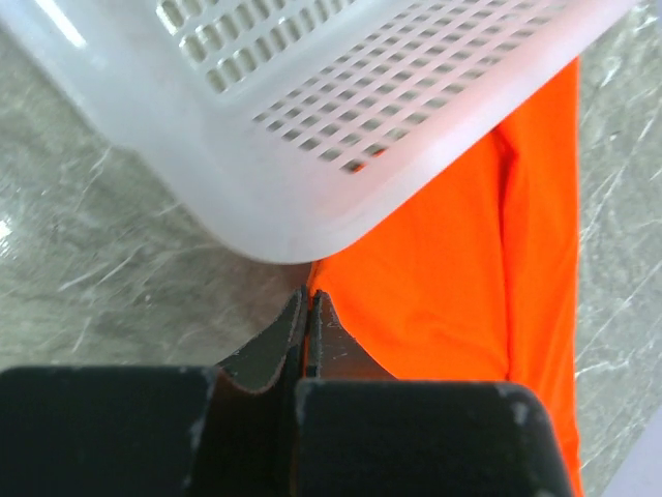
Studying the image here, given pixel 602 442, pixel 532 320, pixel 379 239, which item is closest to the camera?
pixel 379 239

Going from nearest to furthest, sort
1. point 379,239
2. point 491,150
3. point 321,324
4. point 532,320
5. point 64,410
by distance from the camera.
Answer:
point 64,410
point 321,324
point 379,239
point 491,150
point 532,320

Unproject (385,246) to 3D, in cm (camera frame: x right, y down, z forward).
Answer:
(3.6, -0.3, 26.6)

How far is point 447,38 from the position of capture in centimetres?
18.1

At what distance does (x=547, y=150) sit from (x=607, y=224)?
6.97 inches

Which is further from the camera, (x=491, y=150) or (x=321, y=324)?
(x=491, y=150)

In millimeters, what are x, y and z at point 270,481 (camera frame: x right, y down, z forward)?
(-10, 38, 66)

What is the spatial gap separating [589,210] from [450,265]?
0.651 feet

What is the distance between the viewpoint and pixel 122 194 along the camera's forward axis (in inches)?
7.49

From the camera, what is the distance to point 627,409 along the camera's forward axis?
0.64 meters

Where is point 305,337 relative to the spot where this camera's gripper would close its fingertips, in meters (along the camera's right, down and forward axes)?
(0.000, 0.004, -0.048)

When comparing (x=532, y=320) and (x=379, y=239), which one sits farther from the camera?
(x=532, y=320)

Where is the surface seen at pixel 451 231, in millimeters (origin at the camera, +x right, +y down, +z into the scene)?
(90, -15, 298)

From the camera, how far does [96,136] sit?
7.01 inches

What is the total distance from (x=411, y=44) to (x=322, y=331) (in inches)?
5.78

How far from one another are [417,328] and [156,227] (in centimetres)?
19.7

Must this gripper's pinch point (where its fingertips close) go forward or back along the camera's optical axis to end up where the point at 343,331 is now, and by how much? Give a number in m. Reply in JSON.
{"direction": "back", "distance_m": 0.047}

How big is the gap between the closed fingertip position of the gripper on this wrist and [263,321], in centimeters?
11.0

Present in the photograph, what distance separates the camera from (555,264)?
36.2 cm

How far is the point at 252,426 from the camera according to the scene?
1.93 inches

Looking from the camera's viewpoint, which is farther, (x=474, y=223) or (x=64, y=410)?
(x=474, y=223)

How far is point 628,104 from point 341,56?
339 millimetres

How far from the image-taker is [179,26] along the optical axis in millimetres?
171

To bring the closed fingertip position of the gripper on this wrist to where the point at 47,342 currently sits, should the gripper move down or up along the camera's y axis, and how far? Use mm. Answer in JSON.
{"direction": "down", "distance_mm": 26}

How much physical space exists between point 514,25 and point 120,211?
0.639 ft

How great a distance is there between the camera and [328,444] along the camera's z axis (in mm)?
30

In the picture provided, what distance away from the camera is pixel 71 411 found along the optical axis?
32 millimetres
